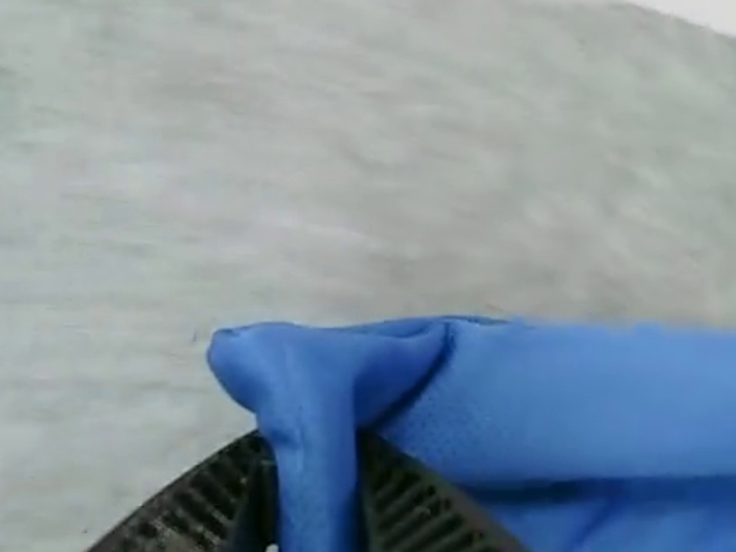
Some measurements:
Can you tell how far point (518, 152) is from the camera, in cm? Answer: roughly 33.6 cm
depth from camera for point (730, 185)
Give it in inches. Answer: roughly 15.0 in
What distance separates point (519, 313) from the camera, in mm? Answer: roughly 304 mm
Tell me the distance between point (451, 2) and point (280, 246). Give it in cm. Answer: roughly 15.4 cm
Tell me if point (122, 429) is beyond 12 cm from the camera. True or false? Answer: true
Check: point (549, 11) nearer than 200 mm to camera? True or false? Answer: false
